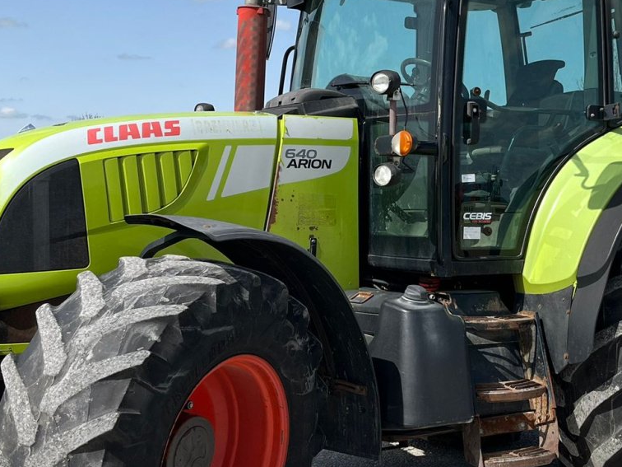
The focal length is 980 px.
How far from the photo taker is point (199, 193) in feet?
12.6

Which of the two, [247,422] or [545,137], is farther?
[545,137]

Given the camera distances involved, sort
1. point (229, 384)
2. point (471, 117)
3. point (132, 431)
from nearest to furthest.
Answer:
point (132, 431), point (229, 384), point (471, 117)

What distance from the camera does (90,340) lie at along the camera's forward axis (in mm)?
2850

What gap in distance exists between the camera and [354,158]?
4.22 m

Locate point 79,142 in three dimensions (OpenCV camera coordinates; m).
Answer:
(-0.85, -0.34, 3.67)

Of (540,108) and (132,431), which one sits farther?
(540,108)

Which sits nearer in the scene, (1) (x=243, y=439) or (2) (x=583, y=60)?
(1) (x=243, y=439)

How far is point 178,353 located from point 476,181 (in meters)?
1.72

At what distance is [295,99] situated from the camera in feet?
14.5

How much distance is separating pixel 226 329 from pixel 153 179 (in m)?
0.93

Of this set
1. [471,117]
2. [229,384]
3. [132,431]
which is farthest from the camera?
[471,117]

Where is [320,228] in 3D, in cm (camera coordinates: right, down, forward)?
(4, -2, 413)

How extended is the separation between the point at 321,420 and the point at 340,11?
6.46ft

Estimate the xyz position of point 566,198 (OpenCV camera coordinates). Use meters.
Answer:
(1.11, -0.15, 4.16)

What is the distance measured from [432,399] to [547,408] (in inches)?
23.1

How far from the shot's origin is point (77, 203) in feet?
11.9

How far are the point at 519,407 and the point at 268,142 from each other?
1491 mm

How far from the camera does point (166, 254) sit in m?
3.85

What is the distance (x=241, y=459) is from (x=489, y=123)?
1.77 metres

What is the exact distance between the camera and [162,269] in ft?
10.2

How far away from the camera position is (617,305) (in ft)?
12.9

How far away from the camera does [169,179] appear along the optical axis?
3796 millimetres
